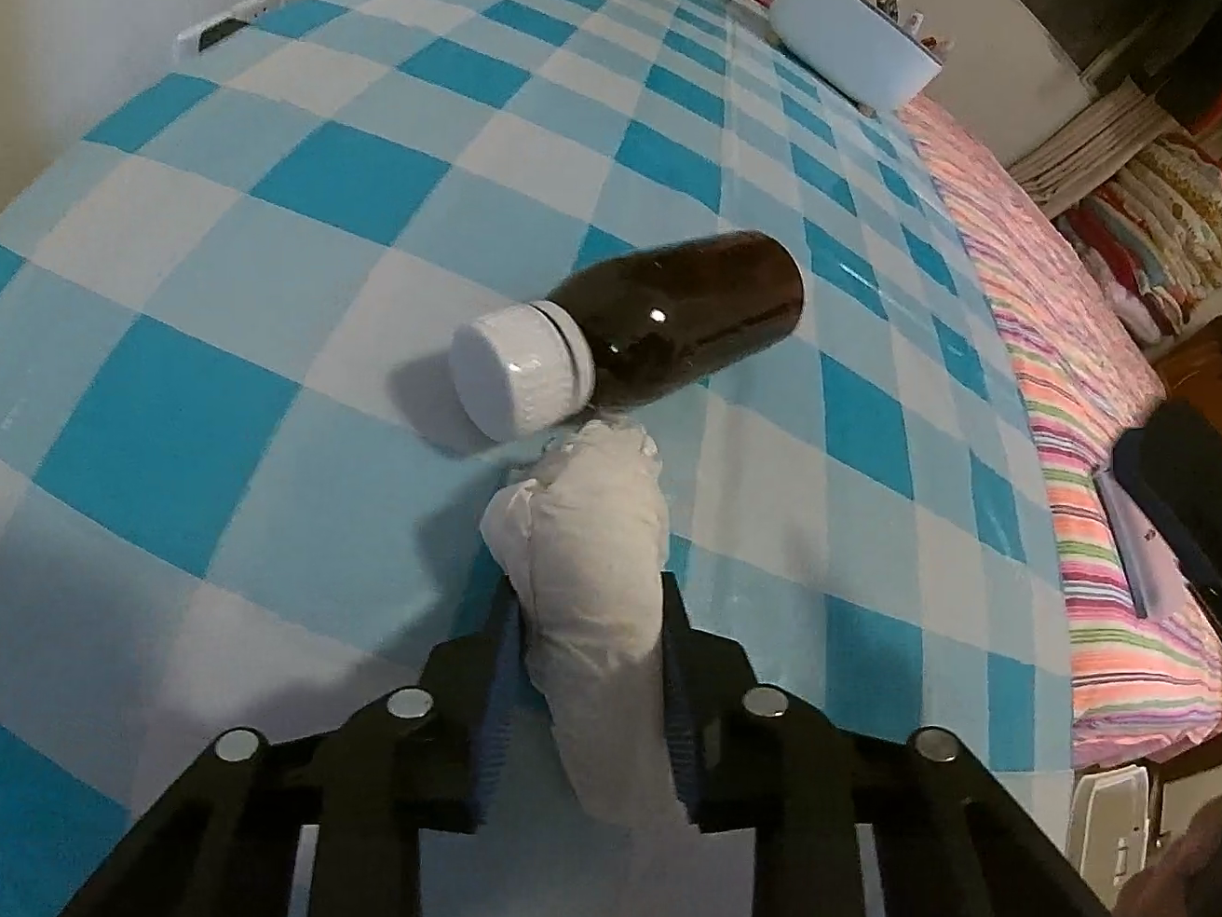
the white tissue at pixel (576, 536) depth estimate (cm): 10.9
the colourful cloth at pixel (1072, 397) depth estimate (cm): 41.2
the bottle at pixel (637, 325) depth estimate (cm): 14.2
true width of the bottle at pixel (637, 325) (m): 0.040
